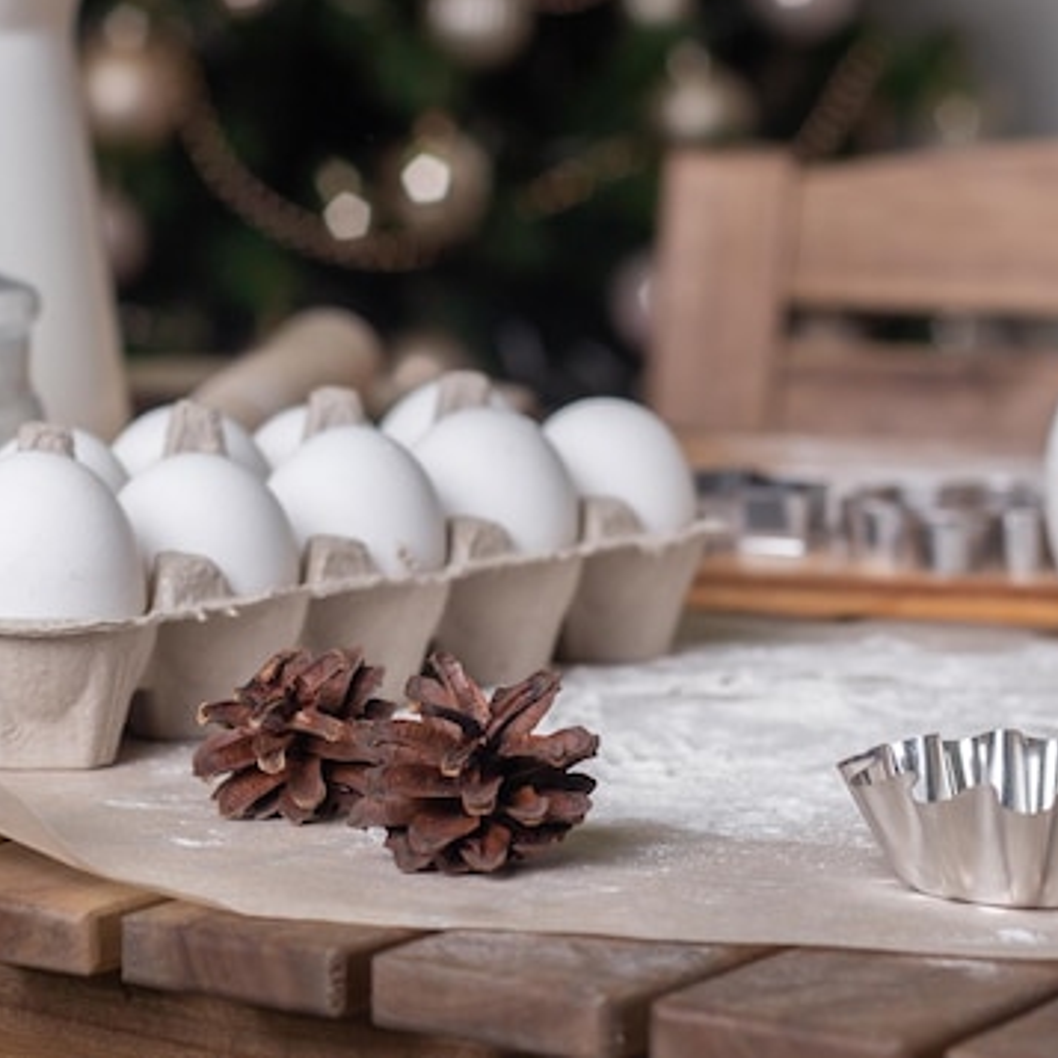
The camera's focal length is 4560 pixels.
(1) Looking at this photo, what's the depth of the cardboard egg carton (cm)? No need to be exact.
Solution: 110
(2) Looking at this photo, is the spot at pixel (997, 223) or the spot at pixel (431, 517) farther from where the picture was taken?
Solution: spot at pixel (997, 223)
(3) Using depth, how far is the cardboard egg carton located at (232, 641) from the pine cone located at (472, 774) (cm)? No need to be exact.
Solution: 13
(4) How much distance separates the camera from the pine cone located at (472, 774) (cm)? No need to be exact.
Solution: 98
